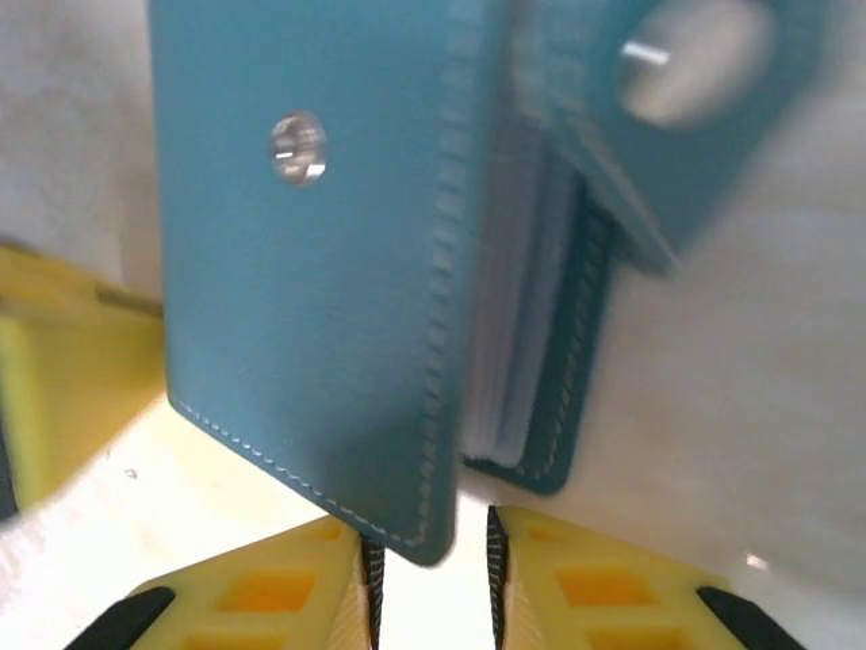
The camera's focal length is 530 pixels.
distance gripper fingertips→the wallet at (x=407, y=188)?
about 2.4 in
